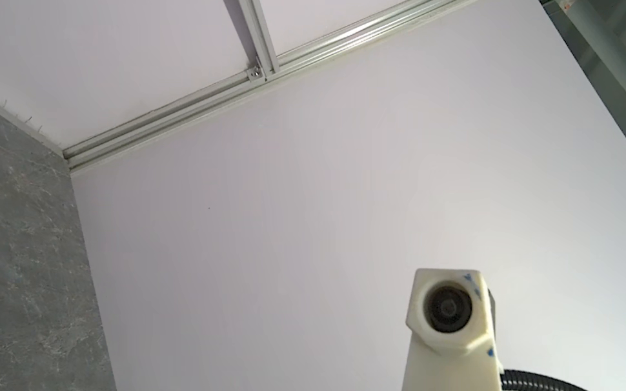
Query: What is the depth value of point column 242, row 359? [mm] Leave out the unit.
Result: 693
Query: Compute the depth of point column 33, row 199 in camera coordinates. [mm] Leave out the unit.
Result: 630
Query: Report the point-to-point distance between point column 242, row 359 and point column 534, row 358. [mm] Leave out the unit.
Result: 453
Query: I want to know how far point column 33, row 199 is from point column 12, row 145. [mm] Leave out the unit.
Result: 77
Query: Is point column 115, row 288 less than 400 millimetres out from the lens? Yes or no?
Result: no
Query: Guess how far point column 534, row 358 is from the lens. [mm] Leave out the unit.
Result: 668
